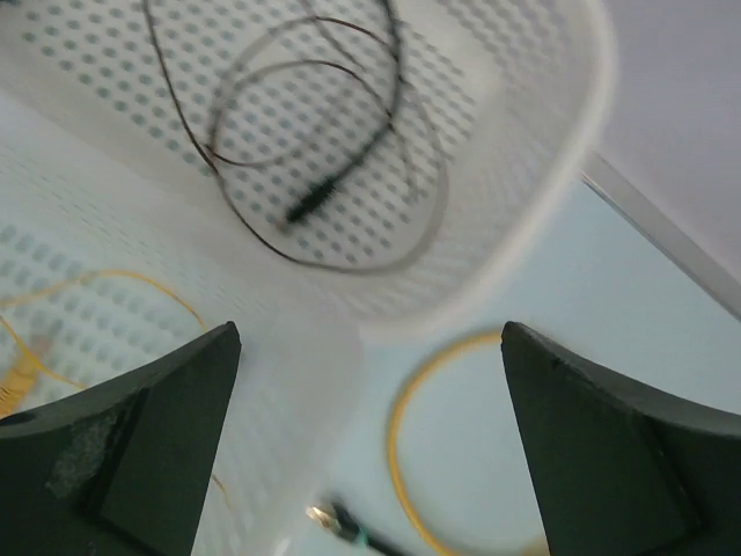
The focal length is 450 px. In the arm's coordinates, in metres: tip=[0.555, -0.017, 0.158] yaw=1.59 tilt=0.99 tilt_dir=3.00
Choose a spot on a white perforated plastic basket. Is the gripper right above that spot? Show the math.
White perforated plastic basket: pixel (511, 75)
Spot straight below the gripper: (347, 332)
Gap right in the picture ≈ 0.119 m
Gap up in the picture ≈ 0.165 m
Picture right, in the arm's axes = (cos(yaw), sin(yaw)) = (cos(1.59), sin(1.59)) = (-0.019, 1.000)
Picture up, in the arm's axes = (-sin(yaw), cos(yaw)) = (-1.000, -0.019)
Move = gap right × picture right + gap up × picture up = 0.119 × (-0.019, 1.000) + 0.165 × (-1.000, -0.019) = (-0.167, 0.116) m
Goal = tip + move = (0.555, -0.017) + (-0.167, 0.116) = (0.388, 0.099) m
Distance to move = √((-0.167)² + 0.116²) = 0.203 m
Lined up (within 0.02 m)? 0.203 ≥ 0.02, so no
